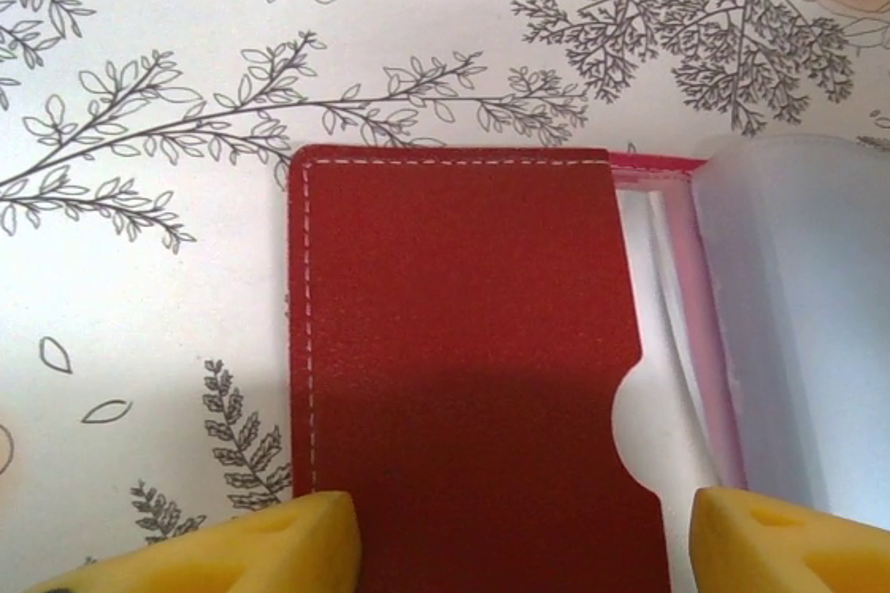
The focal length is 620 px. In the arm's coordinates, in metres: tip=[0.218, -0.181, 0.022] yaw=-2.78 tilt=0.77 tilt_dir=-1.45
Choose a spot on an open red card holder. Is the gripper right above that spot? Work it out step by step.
Open red card holder: at (460, 354)
Going straight down, the gripper lands at: (516, 515)
Gap right in the image ≈ -0.009 m
Gap up in the image ≈ 0.026 m
Image right, in the arm's axes = (cos(yaw), sin(yaw)) = (cos(-2.78), sin(-2.78)) = (-0.935, -0.354)
Image up, in the arm's axes = (-sin(yaw), cos(yaw)) = (0.354, -0.935)
Move = gap right × image right + gap up × image up = -0.009 × (-0.935, -0.354) + 0.026 × (0.354, -0.935) = (0.018, -0.021) m
New position = tip + move = (0.218, -0.181) + (0.018, -0.021) = (0.236, -0.202) m
Distance to move = √(0.018² + (-0.021)²) = 0.028 m
Lined up (within 0.02 m)? 0.028 ≥ 0.02, so no
